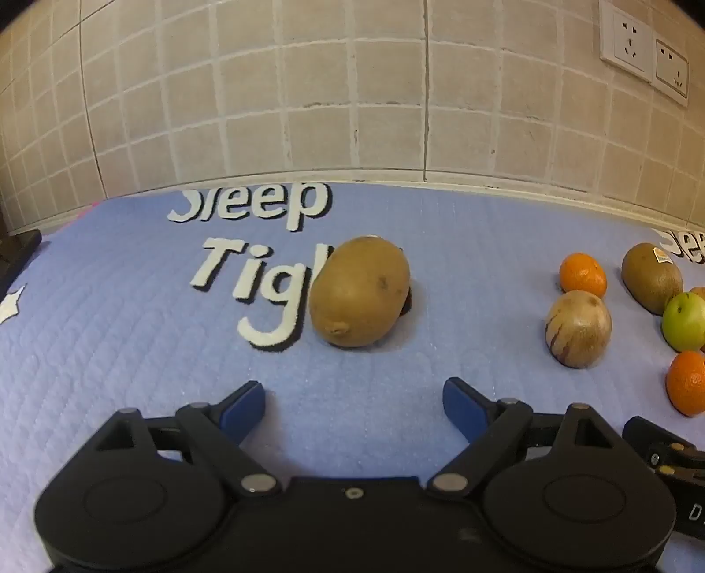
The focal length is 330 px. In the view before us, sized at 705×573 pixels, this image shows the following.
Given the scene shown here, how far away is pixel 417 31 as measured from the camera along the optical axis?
0.762 ft

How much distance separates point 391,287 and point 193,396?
0.114 metres

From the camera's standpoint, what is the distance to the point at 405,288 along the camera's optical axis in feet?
0.573

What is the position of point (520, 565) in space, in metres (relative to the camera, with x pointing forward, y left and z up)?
(0.036, -0.027, -0.042)

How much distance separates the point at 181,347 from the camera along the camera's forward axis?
164 mm

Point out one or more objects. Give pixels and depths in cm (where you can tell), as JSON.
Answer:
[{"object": "tiled wall", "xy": [309, 88], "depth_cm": 27.9}, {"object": "bare blue mat", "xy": [132, 353], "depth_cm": 15.3}, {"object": "green apple", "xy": [685, 321]}]

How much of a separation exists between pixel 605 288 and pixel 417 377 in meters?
0.160

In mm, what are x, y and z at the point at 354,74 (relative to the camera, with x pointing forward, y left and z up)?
(268, 2, 236)

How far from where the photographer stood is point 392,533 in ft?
0.155

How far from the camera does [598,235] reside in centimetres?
27.5

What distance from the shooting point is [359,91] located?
0.279 m

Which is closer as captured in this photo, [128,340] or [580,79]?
[128,340]

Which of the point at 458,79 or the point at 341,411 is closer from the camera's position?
the point at 341,411

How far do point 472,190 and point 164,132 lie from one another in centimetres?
37.1

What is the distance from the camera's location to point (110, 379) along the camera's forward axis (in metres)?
0.137

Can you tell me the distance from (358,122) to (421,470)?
31.8 cm

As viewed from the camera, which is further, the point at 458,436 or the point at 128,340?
the point at 128,340

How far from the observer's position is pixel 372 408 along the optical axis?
0.476ft
